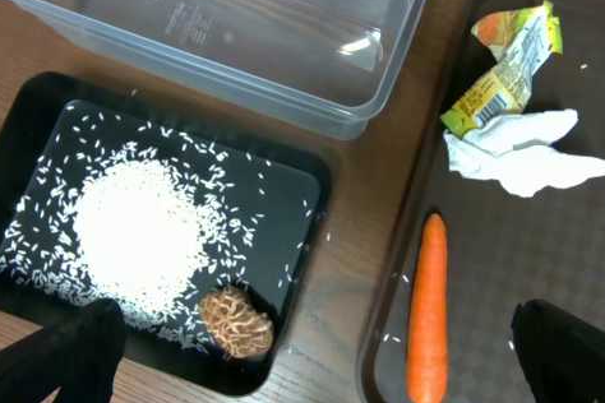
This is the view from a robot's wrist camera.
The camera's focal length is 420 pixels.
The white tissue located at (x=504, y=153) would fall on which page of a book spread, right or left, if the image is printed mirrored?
left
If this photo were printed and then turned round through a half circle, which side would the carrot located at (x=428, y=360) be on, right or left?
left
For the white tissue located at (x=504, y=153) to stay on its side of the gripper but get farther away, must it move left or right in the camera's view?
right
